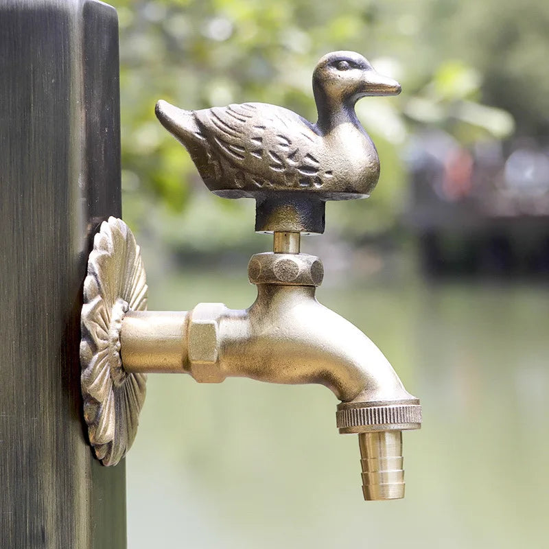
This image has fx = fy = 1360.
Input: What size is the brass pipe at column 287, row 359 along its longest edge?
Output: about 114 mm
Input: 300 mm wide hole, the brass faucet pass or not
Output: yes
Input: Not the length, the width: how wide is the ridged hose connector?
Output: about 15 mm
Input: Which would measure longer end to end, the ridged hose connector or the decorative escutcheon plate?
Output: the decorative escutcheon plate
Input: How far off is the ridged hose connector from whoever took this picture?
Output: about 488 mm
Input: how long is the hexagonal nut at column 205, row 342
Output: about 29 mm
